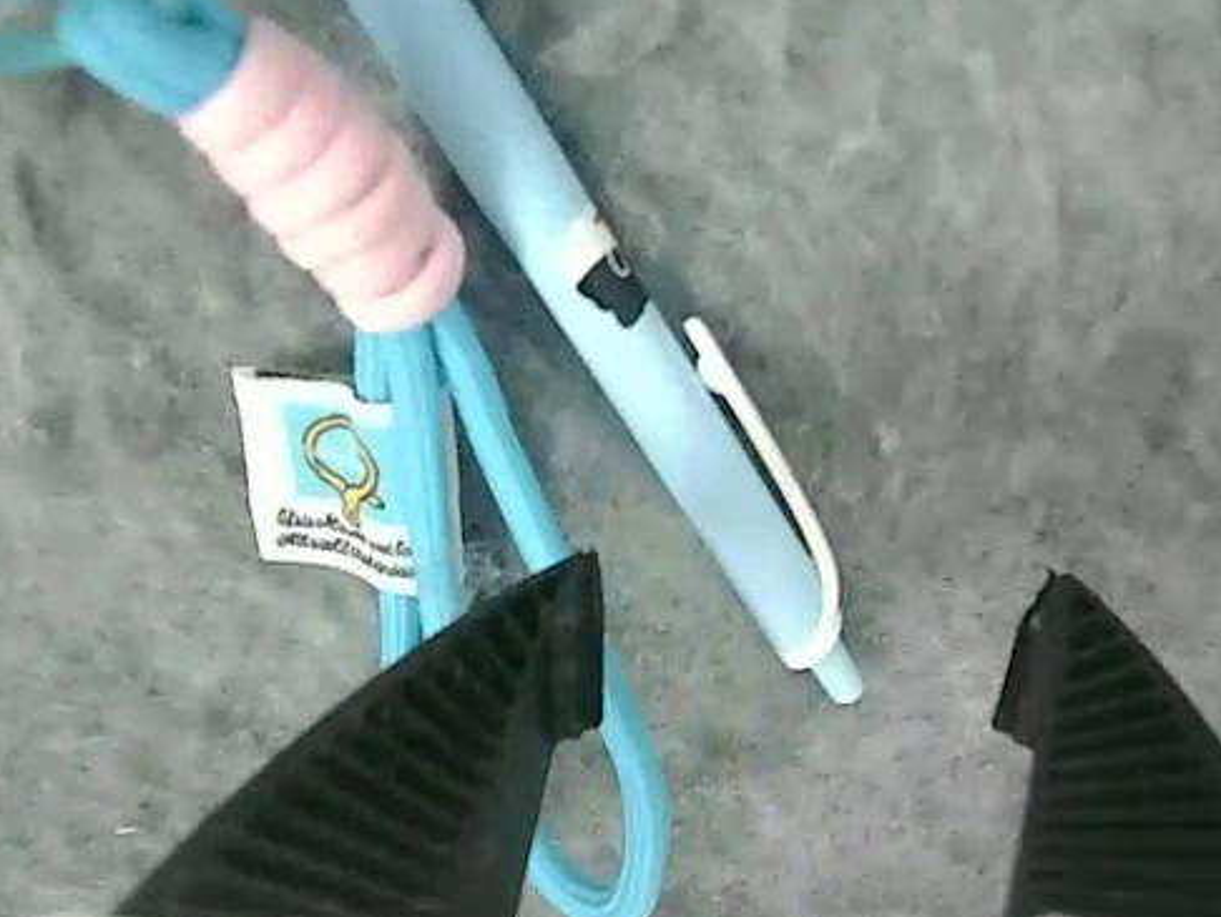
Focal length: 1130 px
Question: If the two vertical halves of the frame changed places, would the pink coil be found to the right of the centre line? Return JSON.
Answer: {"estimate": "yes"}

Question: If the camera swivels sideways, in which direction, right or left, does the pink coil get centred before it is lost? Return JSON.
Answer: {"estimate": "left"}

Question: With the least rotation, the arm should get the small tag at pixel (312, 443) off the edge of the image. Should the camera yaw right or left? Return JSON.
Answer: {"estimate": "right"}

